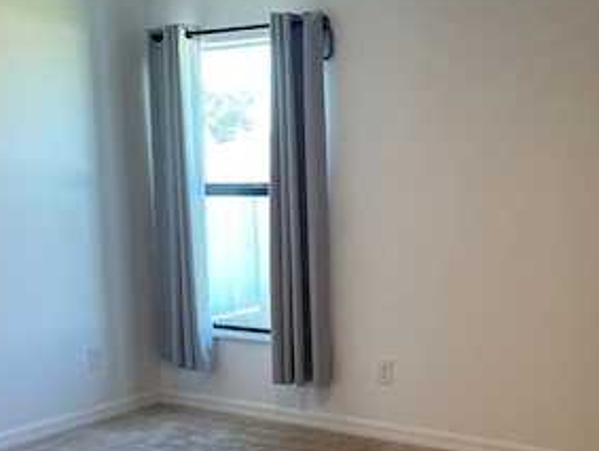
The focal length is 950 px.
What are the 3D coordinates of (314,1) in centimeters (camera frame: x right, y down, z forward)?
(7, -106, 464)

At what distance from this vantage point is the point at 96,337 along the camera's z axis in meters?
5.01

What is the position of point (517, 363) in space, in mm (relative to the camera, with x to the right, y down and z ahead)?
(955, 603, 4113)

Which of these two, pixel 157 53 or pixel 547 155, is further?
pixel 157 53

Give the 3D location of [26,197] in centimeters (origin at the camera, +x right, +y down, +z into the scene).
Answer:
(-132, -13, 465)

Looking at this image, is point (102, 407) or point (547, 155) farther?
point (102, 407)

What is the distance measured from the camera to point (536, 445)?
4.07 meters

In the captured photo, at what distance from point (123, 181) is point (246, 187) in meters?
0.70

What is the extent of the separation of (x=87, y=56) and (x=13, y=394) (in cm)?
176

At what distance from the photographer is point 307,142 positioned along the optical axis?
455 centimetres

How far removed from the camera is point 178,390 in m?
5.34

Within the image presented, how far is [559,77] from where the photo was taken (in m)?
3.97

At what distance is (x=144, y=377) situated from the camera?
5.31 m

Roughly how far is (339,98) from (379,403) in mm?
1472

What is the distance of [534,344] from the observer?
160 inches

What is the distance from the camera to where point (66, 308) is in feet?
15.9

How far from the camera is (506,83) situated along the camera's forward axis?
4105 mm

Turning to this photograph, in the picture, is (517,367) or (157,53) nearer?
(517,367)

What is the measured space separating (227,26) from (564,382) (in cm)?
243

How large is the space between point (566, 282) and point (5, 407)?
267 centimetres

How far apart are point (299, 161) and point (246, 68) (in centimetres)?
72
